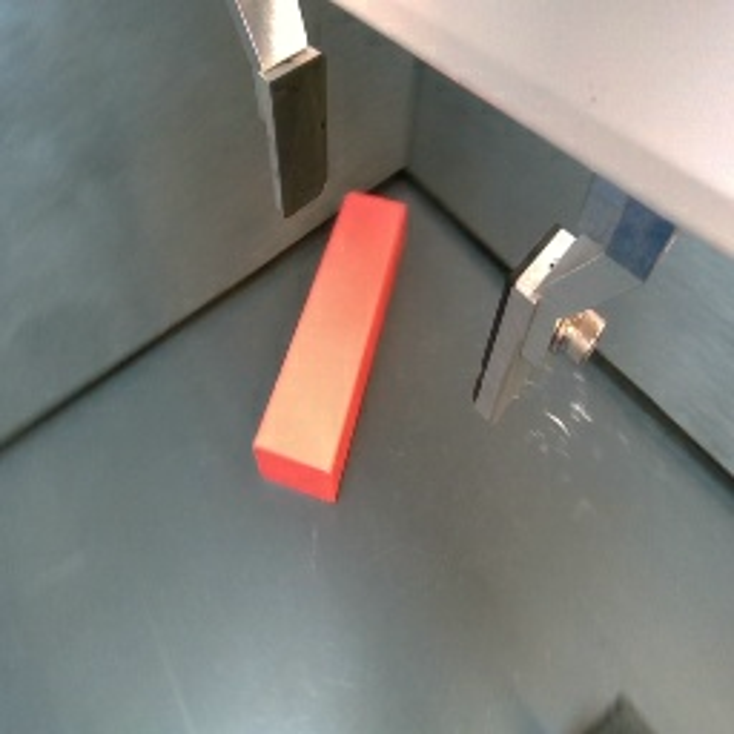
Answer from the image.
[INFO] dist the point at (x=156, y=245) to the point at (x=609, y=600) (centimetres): 27.6
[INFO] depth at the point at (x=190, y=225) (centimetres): 27.0
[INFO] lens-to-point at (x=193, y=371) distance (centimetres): 26.5
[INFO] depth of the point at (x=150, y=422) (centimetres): 24.9
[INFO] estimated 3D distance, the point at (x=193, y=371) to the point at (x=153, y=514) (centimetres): 6.7
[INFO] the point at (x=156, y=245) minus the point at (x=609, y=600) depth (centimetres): 5.9
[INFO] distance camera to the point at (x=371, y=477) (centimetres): 23.3
